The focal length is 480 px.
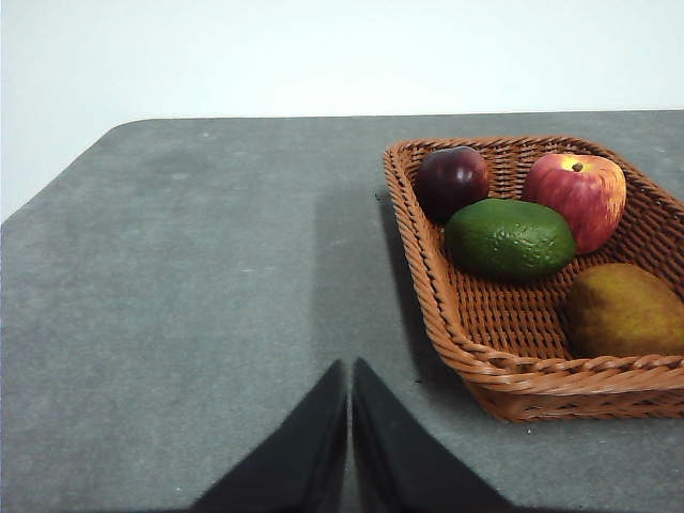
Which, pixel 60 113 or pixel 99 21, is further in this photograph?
pixel 60 113

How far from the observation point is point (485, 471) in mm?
229

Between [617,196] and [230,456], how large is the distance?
0.296m

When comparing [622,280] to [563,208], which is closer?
[622,280]

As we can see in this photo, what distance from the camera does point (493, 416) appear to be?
0.795 ft

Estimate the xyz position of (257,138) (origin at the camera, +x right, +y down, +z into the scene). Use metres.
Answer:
(-0.119, -0.152, 0.621)

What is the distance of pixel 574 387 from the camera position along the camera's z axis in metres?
0.198

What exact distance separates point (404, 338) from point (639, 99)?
2.060 feet

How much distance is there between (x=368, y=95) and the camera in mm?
682

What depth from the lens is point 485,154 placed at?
43.2 cm

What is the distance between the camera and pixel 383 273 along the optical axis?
14.41 inches

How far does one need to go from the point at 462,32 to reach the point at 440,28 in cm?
3.0

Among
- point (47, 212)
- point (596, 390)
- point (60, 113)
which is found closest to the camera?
point (596, 390)

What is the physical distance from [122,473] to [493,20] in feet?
2.138

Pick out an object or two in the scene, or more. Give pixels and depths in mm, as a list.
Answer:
- wicker basket (503, 368): 204 mm
- yellowish fruit (623, 310): 251 mm

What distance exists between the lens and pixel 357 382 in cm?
10.9

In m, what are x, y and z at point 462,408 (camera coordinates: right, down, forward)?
(0.060, 0.081, 0.260)

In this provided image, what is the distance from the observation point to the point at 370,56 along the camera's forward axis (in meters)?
0.653
